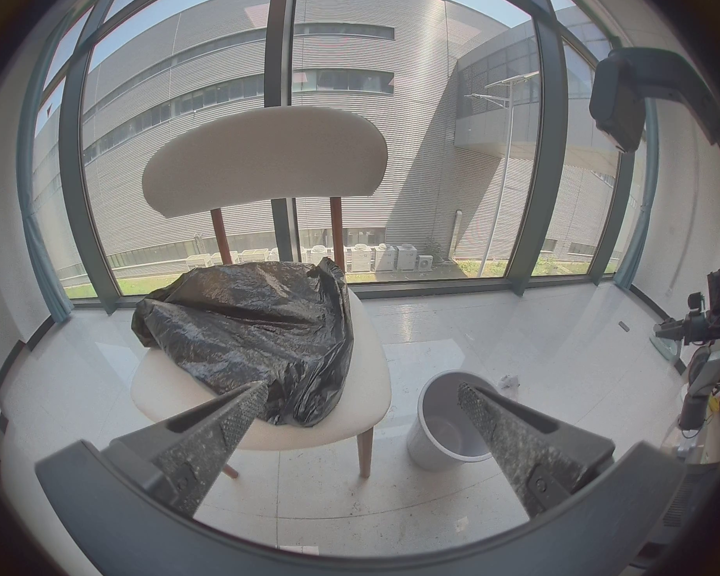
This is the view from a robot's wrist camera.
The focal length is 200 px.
**Question:** camera to the point at (466, 186) distance pls
**Answer:** 969 mm

**Question:** Which is more close to camera, the point at (526, 275) or the point at (446, 417)?
**Answer:** the point at (446, 417)

**Question:** depth check: the point at (209, 147) vs the point at (300, 231), which is farther
**Answer:** the point at (300, 231)

**Question:** What is the distance between the point at (196, 176) and the point at (526, 275), measured point to point?
**Answer:** 1686 mm

**Question:** What distance separates the point at (446, 417) from the point at (209, 147)?
**Answer:** 914 mm

**Question:** Depth of the point at (222, 297) from the viewer?
**Answer:** 272 mm

**Question:** Let me check the distance from the point at (466, 186) to the point at (300, 231).
**Answer:** 929 mm

**Question:** Estimate the camera's range to the point at (196, 176).
**Answer:** 285 mm

